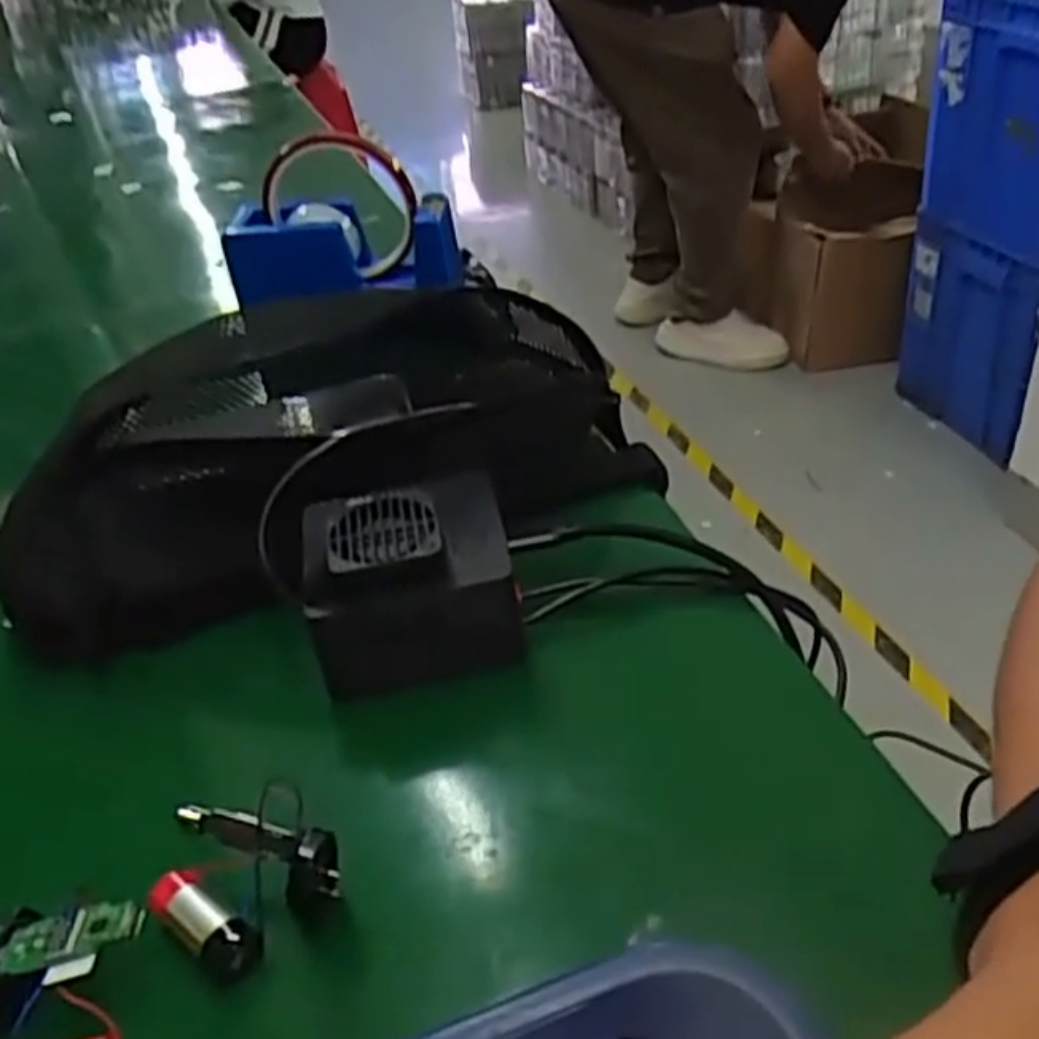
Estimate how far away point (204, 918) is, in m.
0.30
